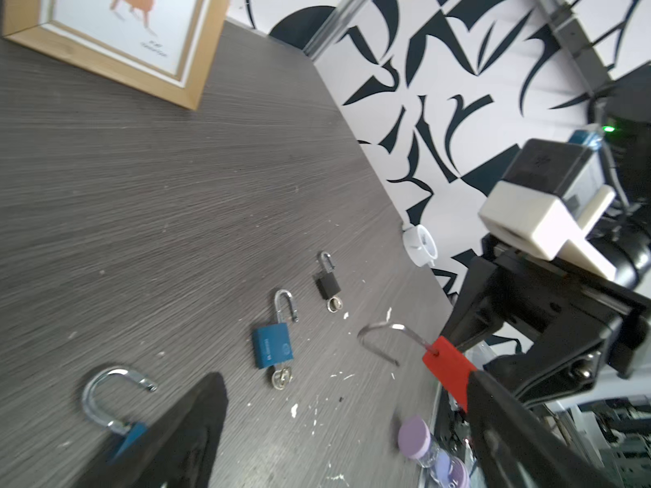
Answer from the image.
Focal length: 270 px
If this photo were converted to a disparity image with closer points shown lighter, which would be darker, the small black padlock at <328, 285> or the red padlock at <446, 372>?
the small black padlock
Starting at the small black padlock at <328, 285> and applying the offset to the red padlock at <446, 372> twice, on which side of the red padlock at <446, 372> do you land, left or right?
right
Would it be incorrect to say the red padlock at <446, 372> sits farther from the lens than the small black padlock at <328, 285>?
yes
